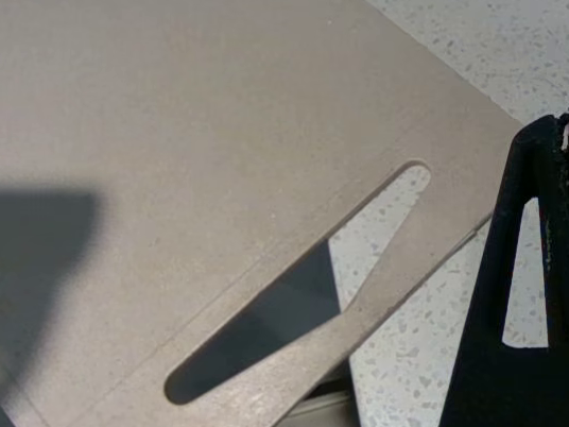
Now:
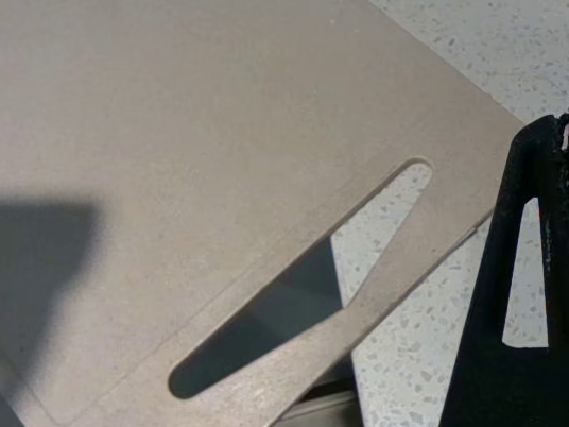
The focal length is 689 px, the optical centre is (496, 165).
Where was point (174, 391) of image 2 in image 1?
[170, 397]
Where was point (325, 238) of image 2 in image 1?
[323, 241]
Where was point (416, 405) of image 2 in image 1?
[415, 411]
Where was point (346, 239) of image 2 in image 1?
[344, 243]
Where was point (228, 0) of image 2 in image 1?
[225, 0]
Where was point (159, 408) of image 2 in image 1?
[156, 414]
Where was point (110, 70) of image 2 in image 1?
[106, 71]
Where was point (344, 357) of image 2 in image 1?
[342, 362]
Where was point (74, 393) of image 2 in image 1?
[70, 399]
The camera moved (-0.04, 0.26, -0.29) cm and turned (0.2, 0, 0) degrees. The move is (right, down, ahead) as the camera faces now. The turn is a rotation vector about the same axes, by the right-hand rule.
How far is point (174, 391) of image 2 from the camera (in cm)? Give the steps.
Match in image 1: (170, 397)
Lens distortion: small
With the camera's turn undone = (170, 397) rotated by (-0.2, 0, 0) degrees = (170, 400)
Shift in y = 400 - 391 = 9 px, too small to triangulate
Estimated depth ≈ 27.8 cm
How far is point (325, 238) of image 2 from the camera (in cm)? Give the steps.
Match in image 1: (323, 241)
Lens distortion: small
With the camera's turn undone = (323, 241) rotated by (-0.2, 0, 0) degrees = (323, 243)
Shift in y = 243 - 238 = 5 px, too small to triangulate
Estimated depth ≈ 31.0 cm
